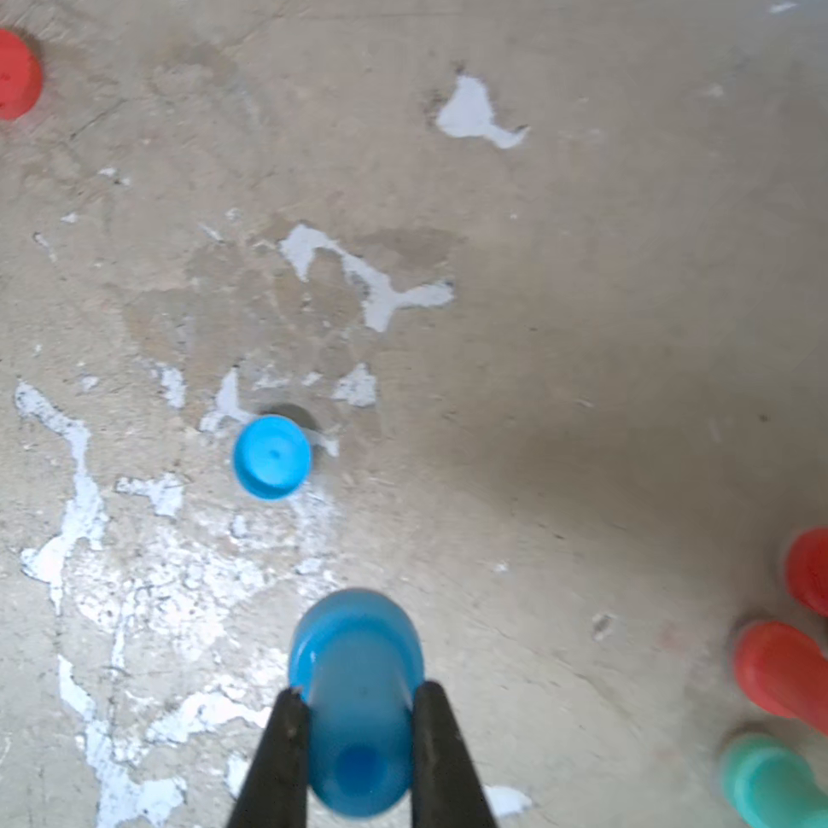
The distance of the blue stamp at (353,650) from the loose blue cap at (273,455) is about 102 millimeters.
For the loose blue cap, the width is 27 millimeters.
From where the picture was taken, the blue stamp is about 99 millimeters away.
